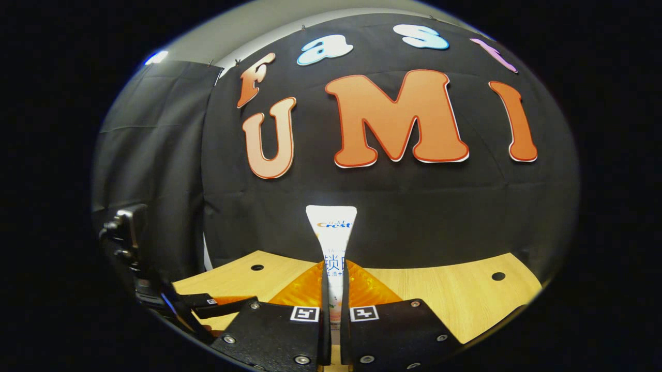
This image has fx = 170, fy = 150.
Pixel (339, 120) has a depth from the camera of 42 centimetres.
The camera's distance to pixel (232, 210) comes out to 66 centimetres.
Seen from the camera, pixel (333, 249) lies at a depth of 14 centimetres.
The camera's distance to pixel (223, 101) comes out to 61 centimetres.
